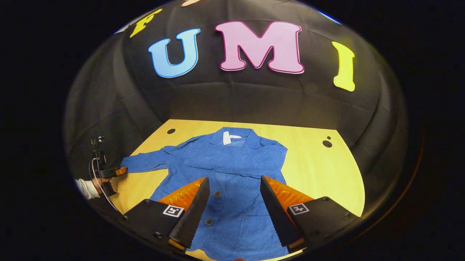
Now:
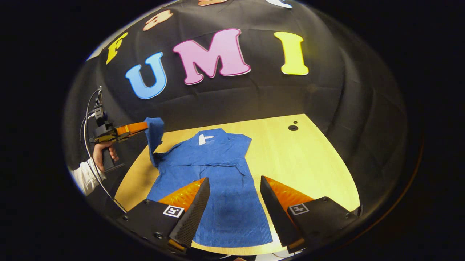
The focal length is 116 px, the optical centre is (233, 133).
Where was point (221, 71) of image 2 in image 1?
[270, 64]
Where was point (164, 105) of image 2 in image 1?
[186, 88]
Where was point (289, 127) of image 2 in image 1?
[323, 142]
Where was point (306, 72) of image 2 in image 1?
[353, 89]
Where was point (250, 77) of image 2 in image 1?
[299, 79]
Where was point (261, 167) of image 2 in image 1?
[296, 183]
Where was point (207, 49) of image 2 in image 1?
[259, 35]
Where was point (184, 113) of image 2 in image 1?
[209, 103]
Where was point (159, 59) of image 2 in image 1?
[195, 35]
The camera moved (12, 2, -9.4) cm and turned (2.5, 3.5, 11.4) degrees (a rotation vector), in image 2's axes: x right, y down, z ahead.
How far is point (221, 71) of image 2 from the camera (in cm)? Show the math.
Match in image 1: (270, 64)
Lens distortion: too large to triangulate
Depth ≈ 48.5 cm
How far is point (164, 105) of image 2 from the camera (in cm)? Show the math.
Match in image 1: (186, 88)
Lens distortion: too large to triangulate
Depth ≈ 64.2 cm
